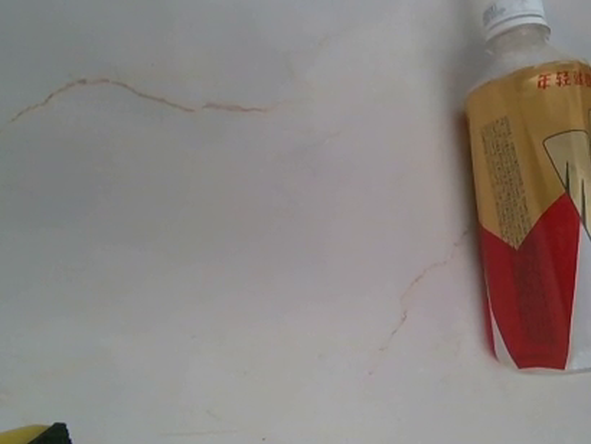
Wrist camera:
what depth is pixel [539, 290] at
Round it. 10 inches
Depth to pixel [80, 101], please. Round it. 8 inches
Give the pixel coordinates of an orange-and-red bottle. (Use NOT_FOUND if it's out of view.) [549, 228]
